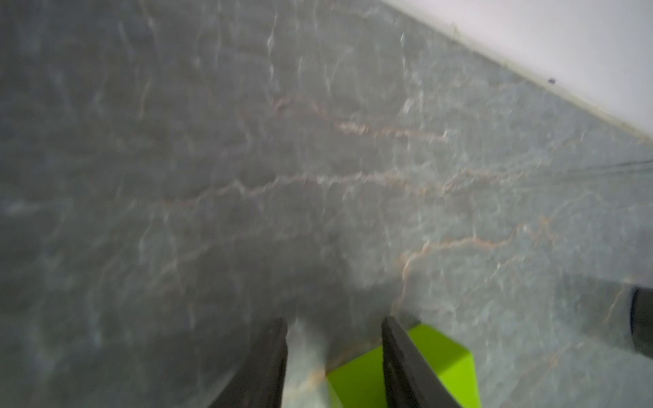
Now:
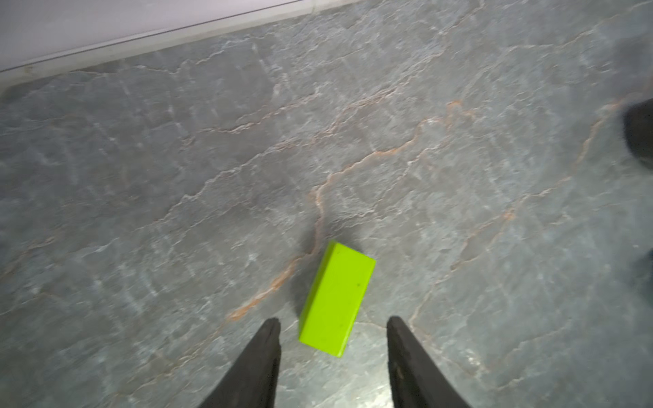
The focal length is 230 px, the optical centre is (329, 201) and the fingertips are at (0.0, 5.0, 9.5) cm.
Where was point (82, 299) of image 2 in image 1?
out of view
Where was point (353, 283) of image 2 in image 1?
out of view
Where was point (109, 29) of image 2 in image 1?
out of view
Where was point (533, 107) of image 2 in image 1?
[590, 256]
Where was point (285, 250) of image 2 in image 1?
[345, 327]
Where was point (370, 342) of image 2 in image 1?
out of view
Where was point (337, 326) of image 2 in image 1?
out of view
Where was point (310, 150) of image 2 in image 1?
[417, 202]
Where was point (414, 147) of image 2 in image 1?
[506, 250]
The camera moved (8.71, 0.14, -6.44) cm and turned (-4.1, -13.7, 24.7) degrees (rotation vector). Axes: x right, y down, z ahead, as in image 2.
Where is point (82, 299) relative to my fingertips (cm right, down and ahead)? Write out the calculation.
In image 1: out of view, so can't triangulate
Depth by eye ≈ 15.2 cm
Right of the camera ≈ -16.4 cm
Down from the camera ≈ 6.1 cm
Offset = (right, down, depth) − fingertips = (-16.4, 6.1, 15.2) − (0.0, 5.0, 9.5) = (-16.4, 1.1, 5.7) cm
Between the fingers? no
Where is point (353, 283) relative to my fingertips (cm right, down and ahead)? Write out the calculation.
In image 1: out of view, so can't triangulate
Depth by eye ≈ 14.6 cm
Right of the camera ≈ 1.5 cm
Down from the camera ≈ 4.9 cm
Offset = (right, down, depth) − fingertips = (1.5, 4.9, 14.6) − (0.0, 5.0, 9.5) = (1.5, -0.1, 5.1) cm
Between the fingers? no
